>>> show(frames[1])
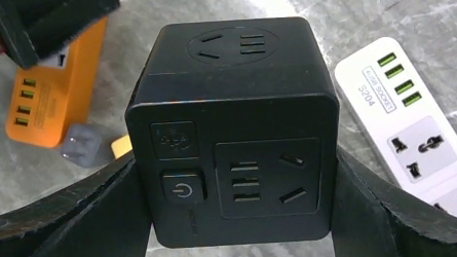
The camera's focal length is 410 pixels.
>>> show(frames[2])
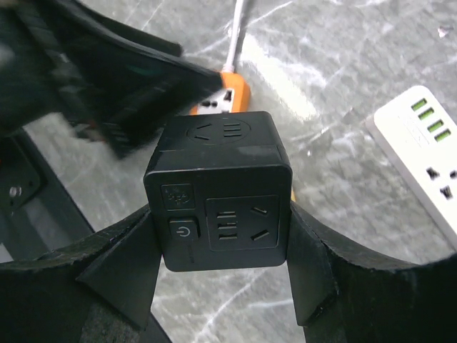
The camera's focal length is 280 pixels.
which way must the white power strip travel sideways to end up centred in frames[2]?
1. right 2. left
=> 2
